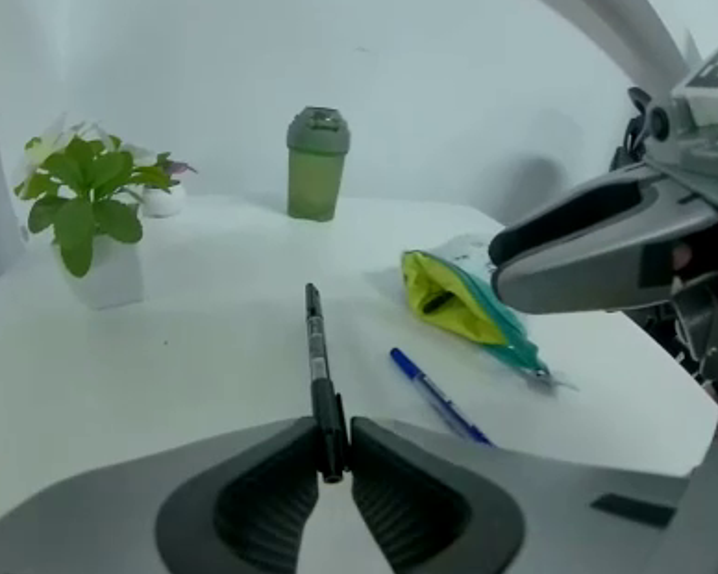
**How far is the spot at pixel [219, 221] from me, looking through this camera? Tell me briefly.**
The scene depth at the spot at pixel [219, 221] is 0.353m.

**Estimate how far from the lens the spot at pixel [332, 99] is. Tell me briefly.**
The spot at pixel [332, 99] is at a depth of 0.492m.

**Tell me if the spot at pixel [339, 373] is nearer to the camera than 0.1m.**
No

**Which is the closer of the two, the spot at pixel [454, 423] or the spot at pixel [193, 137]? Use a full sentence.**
Between the spot at pixel [454, 423] and the spot at pixel [193, 137], the lens is nearest to the spot at pixel [454, 423].

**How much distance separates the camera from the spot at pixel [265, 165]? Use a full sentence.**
In this image, the depth of the spot at pixel [265, 165] is roughly 0.527m.

